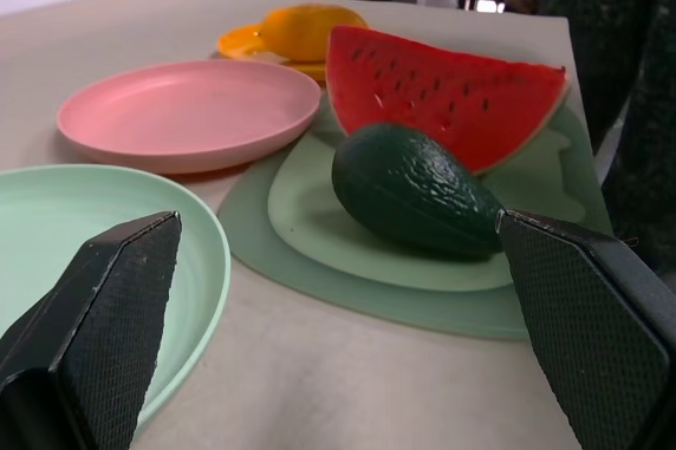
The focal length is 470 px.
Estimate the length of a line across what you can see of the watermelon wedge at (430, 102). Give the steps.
Actual size: about 13.8 cm
Edge pixels: (327, 82), (544, 126)
Size in pixels = sqrt((544 - 327)^2 + (126 - 82)^2) = 221 px
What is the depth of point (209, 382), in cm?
17.3
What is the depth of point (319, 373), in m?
0.18
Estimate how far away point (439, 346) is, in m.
0.19
